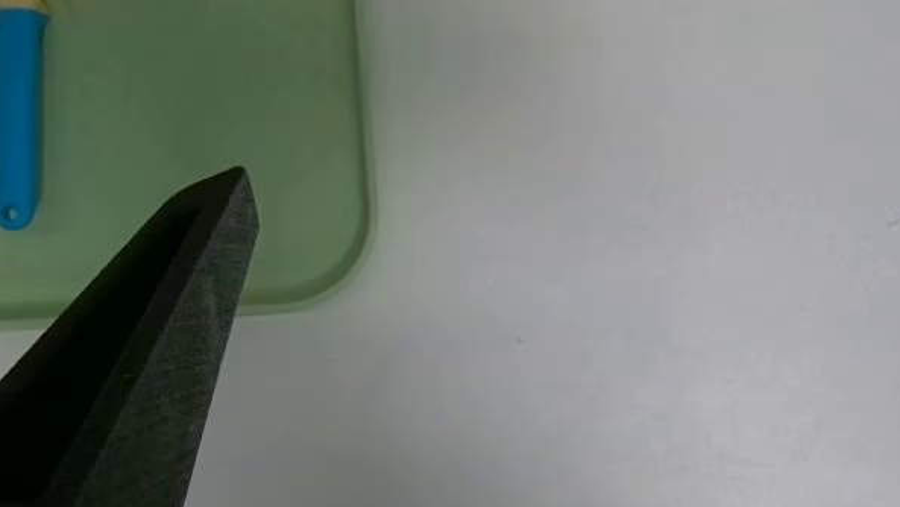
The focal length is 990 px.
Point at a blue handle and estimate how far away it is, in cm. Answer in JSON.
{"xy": [17, 20], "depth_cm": 34.0}
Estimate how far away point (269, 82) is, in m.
0.359
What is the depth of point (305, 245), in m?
0.362
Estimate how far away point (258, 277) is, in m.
0.362
